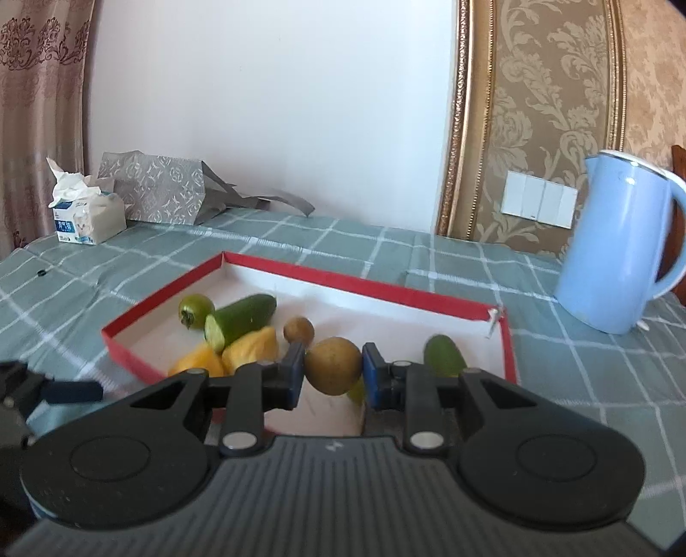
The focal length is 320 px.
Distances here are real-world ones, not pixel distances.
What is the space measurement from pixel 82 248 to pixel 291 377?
0.54 meters

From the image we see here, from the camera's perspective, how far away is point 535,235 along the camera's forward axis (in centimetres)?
58.1

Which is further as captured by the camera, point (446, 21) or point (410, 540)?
point (446, 21)

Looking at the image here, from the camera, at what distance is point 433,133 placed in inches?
25.38

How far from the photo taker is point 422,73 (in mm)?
593

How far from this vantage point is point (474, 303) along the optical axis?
0.29 m

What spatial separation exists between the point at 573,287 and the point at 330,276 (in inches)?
13.13

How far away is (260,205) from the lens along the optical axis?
71.8 centimetres

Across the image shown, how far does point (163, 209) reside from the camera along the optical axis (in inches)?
20.44

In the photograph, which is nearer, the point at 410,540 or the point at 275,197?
the point at 410,540

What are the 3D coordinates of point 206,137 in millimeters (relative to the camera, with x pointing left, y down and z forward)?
(349, -371, 785)

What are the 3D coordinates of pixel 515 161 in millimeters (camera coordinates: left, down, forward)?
(-365, -219, 539)

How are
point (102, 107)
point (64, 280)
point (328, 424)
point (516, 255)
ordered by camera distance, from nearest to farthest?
1. point (328, 424)
2. point (64, 280)
3. point (516, 255)
4. point (102, 107)

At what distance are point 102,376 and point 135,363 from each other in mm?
50

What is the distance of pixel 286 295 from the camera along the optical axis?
0.34 m

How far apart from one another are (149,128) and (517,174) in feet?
3.35

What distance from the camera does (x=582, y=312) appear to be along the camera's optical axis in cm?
32.9

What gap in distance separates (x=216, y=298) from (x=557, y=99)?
0.70 m

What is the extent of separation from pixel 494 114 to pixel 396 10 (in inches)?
13.23

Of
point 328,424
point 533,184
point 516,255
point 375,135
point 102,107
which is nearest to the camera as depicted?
point 328,424

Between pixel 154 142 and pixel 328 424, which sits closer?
pixel 328 424

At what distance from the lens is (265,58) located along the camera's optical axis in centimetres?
66.1

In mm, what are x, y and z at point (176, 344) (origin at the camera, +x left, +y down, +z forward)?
(140, 66, 258)
